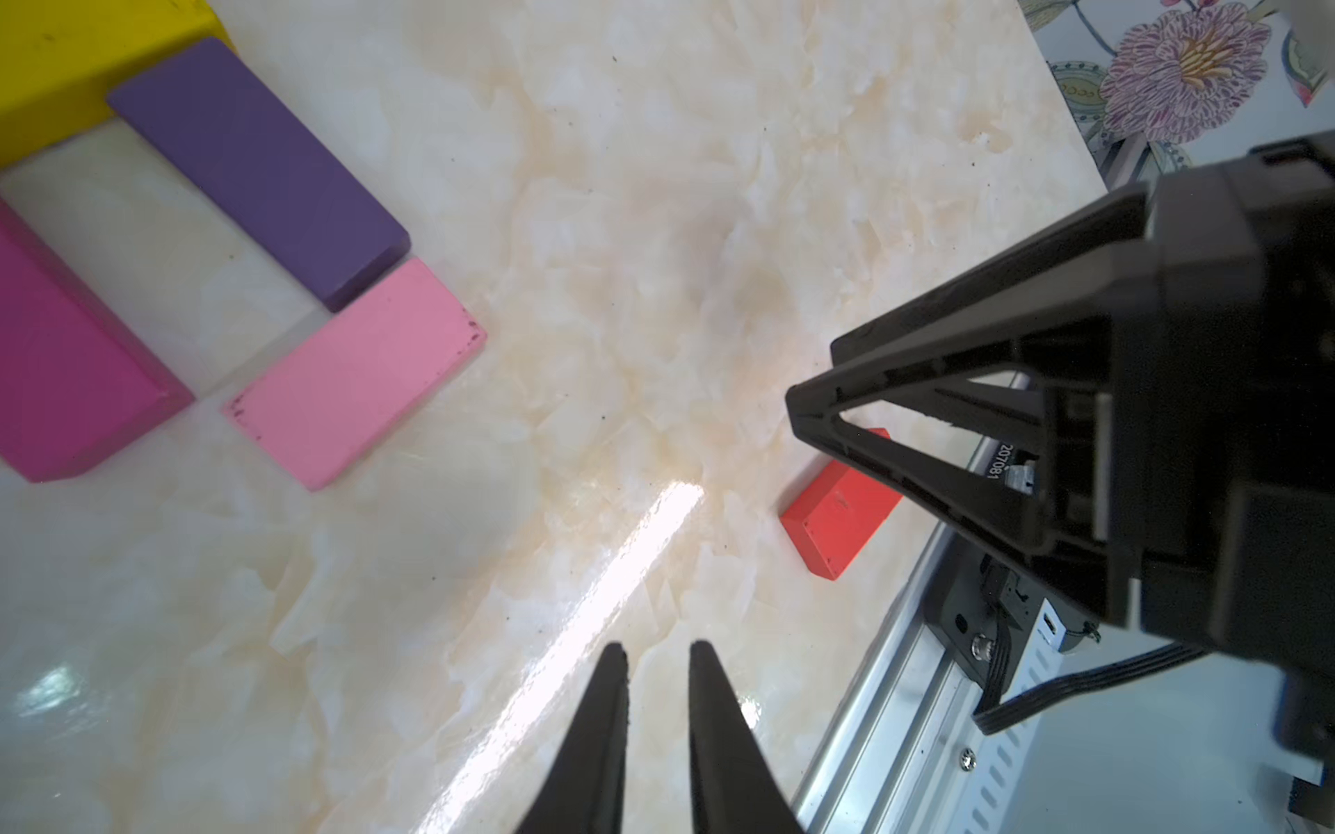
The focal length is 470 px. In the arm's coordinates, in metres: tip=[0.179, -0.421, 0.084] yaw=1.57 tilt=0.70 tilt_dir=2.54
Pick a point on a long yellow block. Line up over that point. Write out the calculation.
Long yellow block: pixel (132, 33)
Going straight down, the gripper lands at: (572, 583)
Error right in the picture ≈ -0.110 m
Error up in the picture ≈ 0.134 m
Picture right, in the arm's axes = (cos(yaw), sin(yaw)) = (cos(1.57), sin(1.57)) = (0.001, 1.000)
Picture up, in the arm's axes = (-sin(yaw), cos(yaw)) = (-1.000, 0.001)
Move = error right * picture right + error up * picture up = -0.110 * (0.001, 1.000) + 0.134 * (-1.000, 0.001) = (-0.134, -0.110) m
New position = tip + move = (0.179, -0.421) + (-0.134, -0.110) = (0.045, -0.531) m
Length of the move = sqrt((-0.134)^2 + (-0.110)^2) = 0.173 m
Lined up before the move (within 0.02 m)? 0.173 >= 0.02, so no
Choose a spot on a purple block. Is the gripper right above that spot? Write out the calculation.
Purple block: pixel (197, 105)
Going straight down, the gripper lands at: (572, 583)
Error right in the picture ≈ -0.098 m
Error up in the picture ≈ 0.121 m
Picture right, in the arm's axes = (cos(yaw), sin(yaw)) = (cos(1.57), sin(1.57)) = (0.001, 1.000)
Picture up, in the arm's axes = (-sin(yaw), cos(yaw)) = (-1.000, 0.001)
Move = error right * picture right + error up * picture up = -0.098 * (0.001, 1.000) + 0.121 * (-1.000, 0.001) = (-0.121, -0.098) m
New position = tip + move = (0.179, -0.421) + (-0.121, -0.098) = (0.058, -0.519) m
Length of the move = sqrt((-0.121)^2 + (-0.098)^2) = 0.156 m
Lined up (within 0.02 m)? 0.156 >= 0.02, so no
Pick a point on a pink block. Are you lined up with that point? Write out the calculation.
Pink block: pixel (340, 389)
Going straight down, the gripper lands at: (572, 583)
Error right in the picture ≈ -0.066 m
Error up in the picture ≈ 0.058 m
Picture right, in the arm's axes = (cos(yaw), sin(yaw)) = (cos(1.57), sin(1.57)) = (0.001, 1.000)
Picture up, in the arm's axes = (-sin(yaw), cos(yaw)) = (-1.000, 0.001)
Move = error right * picture right + error up * picture up = -0.066 * (0.001, 1.000) + 0.058 * (-1.000, 0.001) = (-0.058, -0.066) m
New position = tip + move = (0.179, -0.421) + (-0.058, -0.066) = (0.121, -0.487) m
Length of the move = sqrt((-0.058)^2 + (-0.066)^2) = 0.088 m
Lined up (within 0.02 m)? 0.088 >= 0.02, so no
